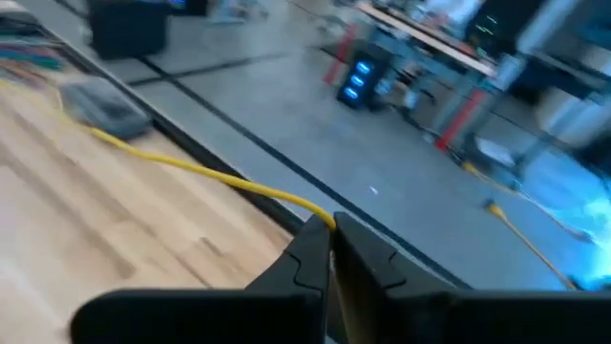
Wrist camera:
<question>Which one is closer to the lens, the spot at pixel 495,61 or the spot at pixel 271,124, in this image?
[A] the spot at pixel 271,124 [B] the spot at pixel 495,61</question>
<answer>[A]</answer>
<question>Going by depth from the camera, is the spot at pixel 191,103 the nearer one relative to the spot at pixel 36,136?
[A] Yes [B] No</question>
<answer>[B]</answer>
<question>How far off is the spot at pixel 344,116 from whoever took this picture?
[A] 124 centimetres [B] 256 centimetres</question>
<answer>[B]</answer>
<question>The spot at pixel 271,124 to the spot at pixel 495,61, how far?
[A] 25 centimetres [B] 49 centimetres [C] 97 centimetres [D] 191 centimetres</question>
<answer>[D]</answer>
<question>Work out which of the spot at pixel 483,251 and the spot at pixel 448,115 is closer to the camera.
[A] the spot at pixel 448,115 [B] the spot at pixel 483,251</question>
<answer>[B]</answer>
